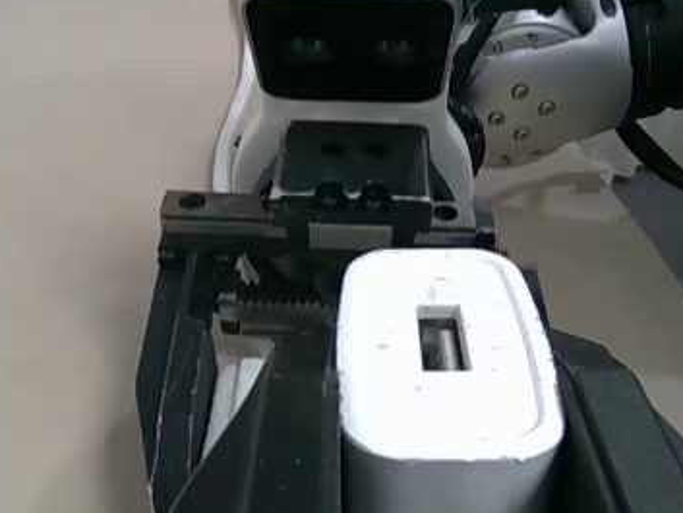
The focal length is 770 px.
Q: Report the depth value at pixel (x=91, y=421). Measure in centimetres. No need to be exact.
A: 20
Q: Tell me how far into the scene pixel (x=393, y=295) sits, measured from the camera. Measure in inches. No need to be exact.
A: 4
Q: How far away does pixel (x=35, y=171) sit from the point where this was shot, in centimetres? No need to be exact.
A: 31
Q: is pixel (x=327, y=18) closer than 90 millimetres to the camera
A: Nope
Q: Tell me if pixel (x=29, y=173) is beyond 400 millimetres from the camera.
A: Nope
